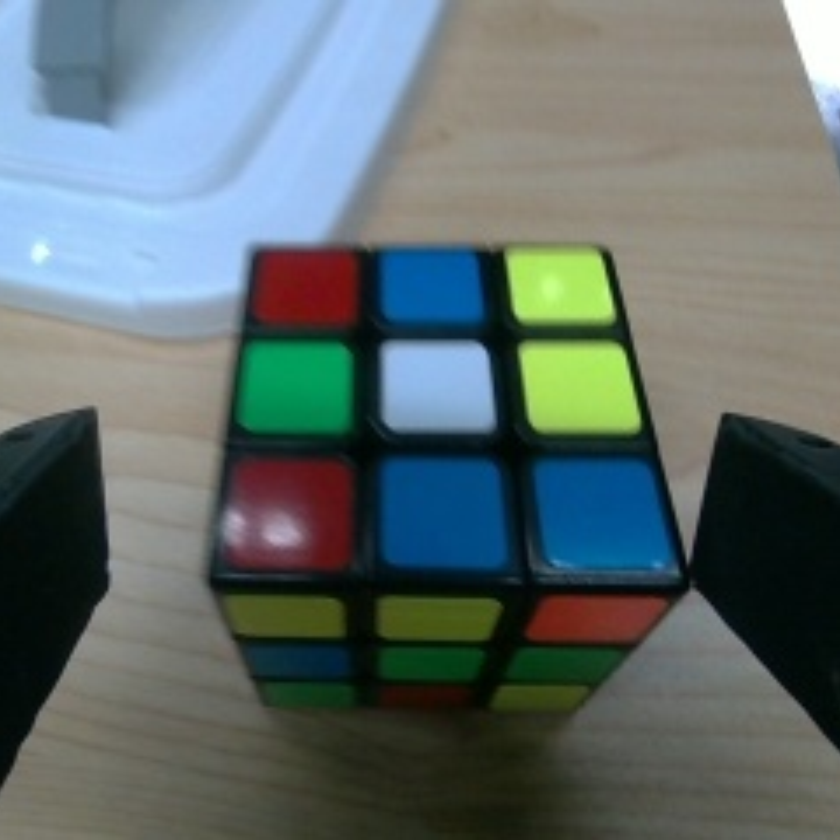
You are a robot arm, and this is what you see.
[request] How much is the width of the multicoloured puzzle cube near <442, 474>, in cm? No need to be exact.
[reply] ~5 centimeters
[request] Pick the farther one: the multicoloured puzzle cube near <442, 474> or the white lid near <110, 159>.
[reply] the white lid
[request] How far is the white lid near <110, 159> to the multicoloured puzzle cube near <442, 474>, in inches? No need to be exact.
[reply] ~6 inches
